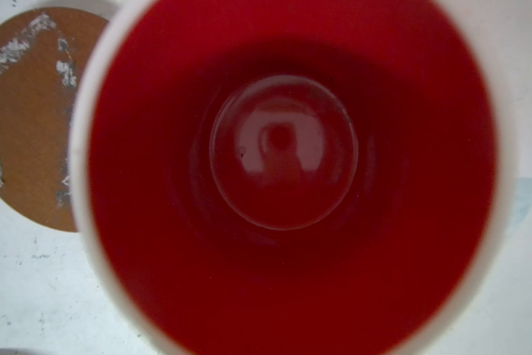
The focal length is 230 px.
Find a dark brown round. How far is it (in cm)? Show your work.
Location: (27, 64)
Edges: (12, 207), (42, 8)
Span in the image = √((42 − 12)² + (207 − 8)²) = 201 px
True span ≈ 9.9 cm
Depth = focal length × true span / span in the image = 230 × 9.9 / 201 = 11.3 cm
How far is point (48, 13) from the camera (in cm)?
11.5
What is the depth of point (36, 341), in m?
0.147
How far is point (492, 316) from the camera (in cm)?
15.5
